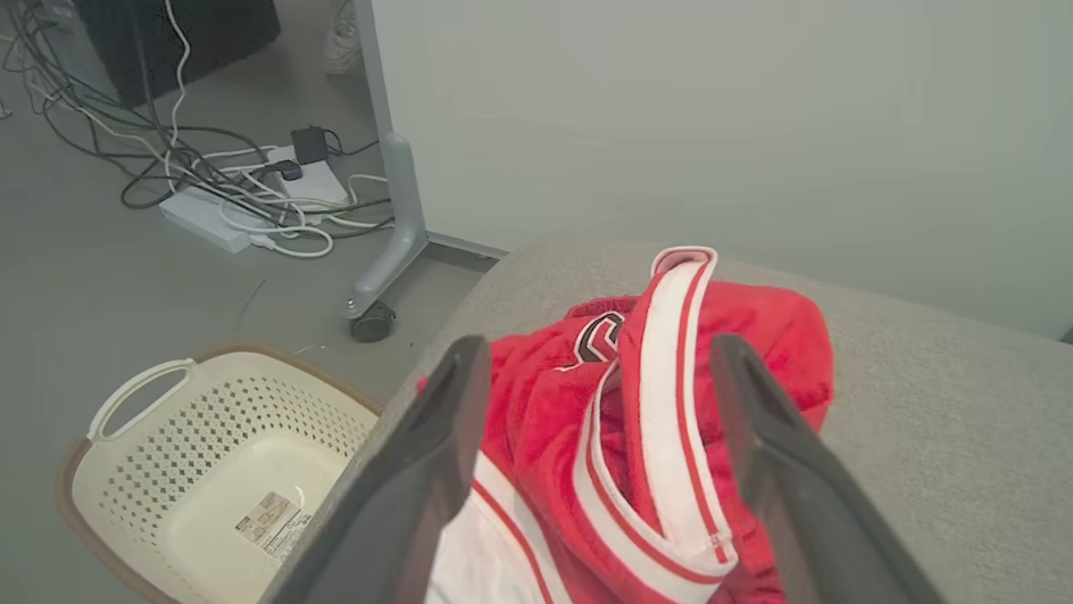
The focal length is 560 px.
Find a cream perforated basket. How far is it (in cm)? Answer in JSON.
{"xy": [211, 469], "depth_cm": 65.6}
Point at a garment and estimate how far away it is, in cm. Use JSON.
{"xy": [667, 412], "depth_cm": 21.6}
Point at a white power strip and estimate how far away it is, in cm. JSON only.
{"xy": [211, 215], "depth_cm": 101.6}
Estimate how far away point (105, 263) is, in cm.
93.1
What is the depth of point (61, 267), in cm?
91.4
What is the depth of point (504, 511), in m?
0.239
